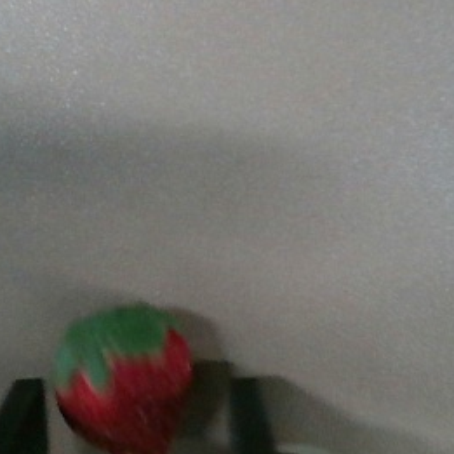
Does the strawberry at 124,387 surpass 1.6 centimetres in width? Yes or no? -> yes
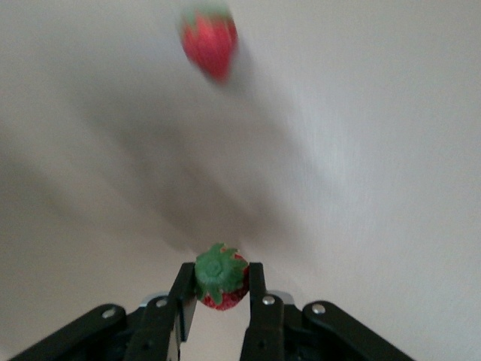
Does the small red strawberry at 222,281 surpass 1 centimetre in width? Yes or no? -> yes
